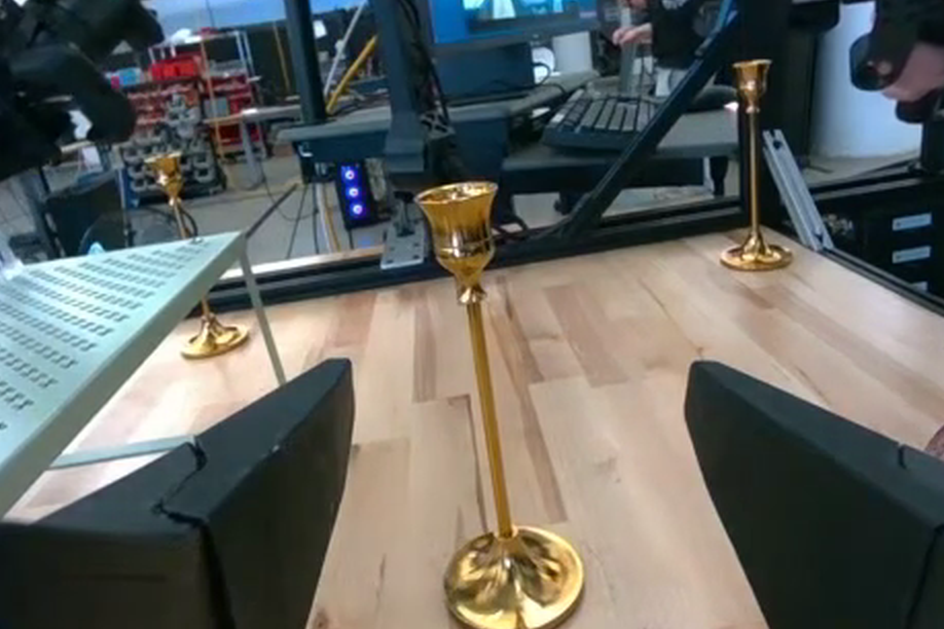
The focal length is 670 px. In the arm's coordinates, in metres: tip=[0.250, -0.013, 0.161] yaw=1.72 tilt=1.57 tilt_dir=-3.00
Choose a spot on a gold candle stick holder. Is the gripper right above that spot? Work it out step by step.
Gold candle stick holder: at (513, 580)
Where the gripper would land: (544, 539)
Offset right in the picture: about -0.014 m
Offset up in the picture: about 0.125 m (measured in the arm's xy plane; from this camera angle, the point appears below the landing spot)
Picture right, in the arm's axes = (cos(yaw), sin(yaw)) = (cos(1.72), sin(1.72)) = (-0.149, 0.989)
Picture up, in the arm's axes = (-sin(yaw), cos(yaw)) = (-0.989, -0.149)
Move = offset right * picture right + offset up * picture up = -0.014 * (-0.149, 0.989) + 0.125 * (-0.989, -0.149) = (-0.122, -0.032) m
Goal = tip + move = (0.250, -0.013) + (-0.122, -0.032) = (0.128, -0.045) m
Distance to move = sqrt((-0.122)^2 + (-0.032)^2) = 0.126 m
Lined up (within 0.02 m)? 0.126 >= 0.02, so no
